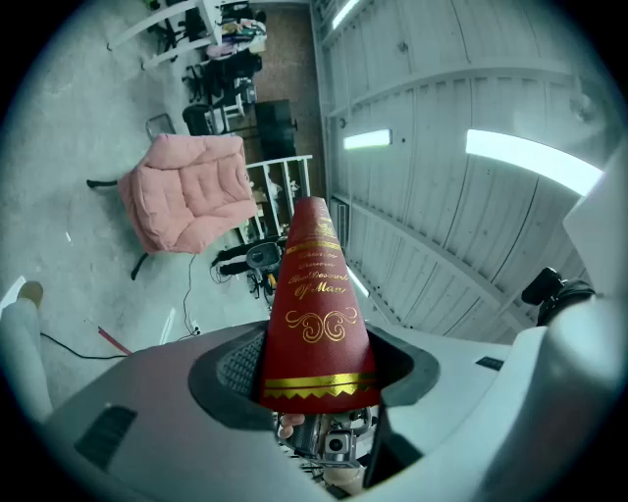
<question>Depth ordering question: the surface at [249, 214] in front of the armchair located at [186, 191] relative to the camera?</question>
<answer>No</answer>
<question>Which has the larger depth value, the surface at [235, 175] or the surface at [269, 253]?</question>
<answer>The surface at [269, 253] sits farther back.</answer>
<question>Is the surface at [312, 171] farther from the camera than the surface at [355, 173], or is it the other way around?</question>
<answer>The more distant is the surface at [312, 171].</answer>
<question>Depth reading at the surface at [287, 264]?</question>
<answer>Depth: 11.2 cm.</answer>
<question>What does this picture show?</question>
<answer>A fisheye view, turned on its side, of a workshop-like room with a red and gold cone in front of the camera, a pink cushioned chair on a pale floor, and bright lights on a white ceiling.</answer>
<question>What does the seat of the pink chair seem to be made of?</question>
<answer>It seems to be made of soft, padded fabric.</answer>
